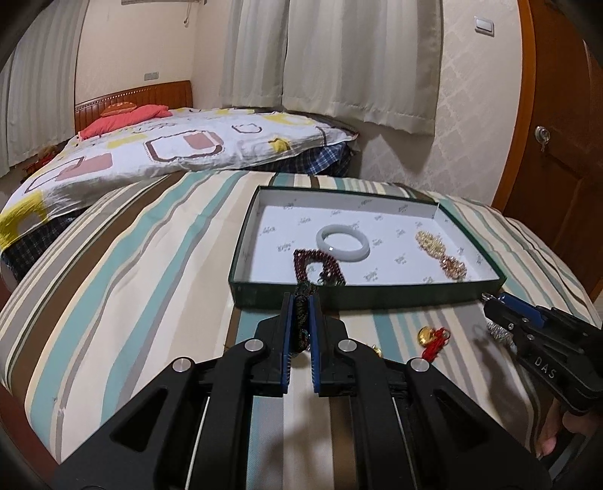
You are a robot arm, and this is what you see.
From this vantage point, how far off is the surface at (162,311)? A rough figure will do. Approx. 185 millimetres
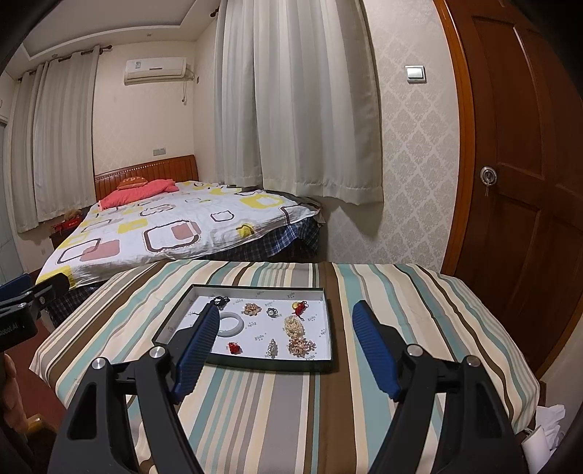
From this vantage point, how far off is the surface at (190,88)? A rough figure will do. Approx. 2229 millimetres
